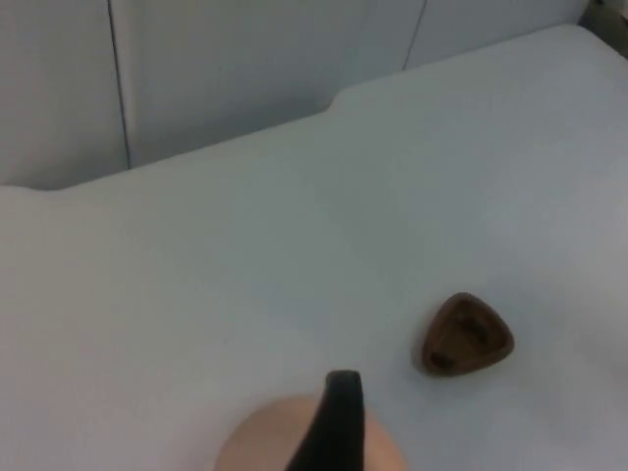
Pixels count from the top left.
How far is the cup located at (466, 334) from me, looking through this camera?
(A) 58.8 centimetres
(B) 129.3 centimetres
(A) 58.8 centimetres
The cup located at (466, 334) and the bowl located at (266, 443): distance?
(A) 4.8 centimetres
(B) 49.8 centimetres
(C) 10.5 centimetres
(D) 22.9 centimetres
(D) 22.9 centimetres
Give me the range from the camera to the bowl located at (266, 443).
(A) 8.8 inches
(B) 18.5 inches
(B) 18.5 inches
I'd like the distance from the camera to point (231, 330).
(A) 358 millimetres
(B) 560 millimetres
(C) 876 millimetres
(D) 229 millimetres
(B) 560 millimetres
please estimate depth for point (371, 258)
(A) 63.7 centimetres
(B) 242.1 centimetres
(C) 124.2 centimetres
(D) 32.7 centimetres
(A) 63.7 centimetres
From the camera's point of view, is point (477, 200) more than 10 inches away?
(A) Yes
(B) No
(A) Yes
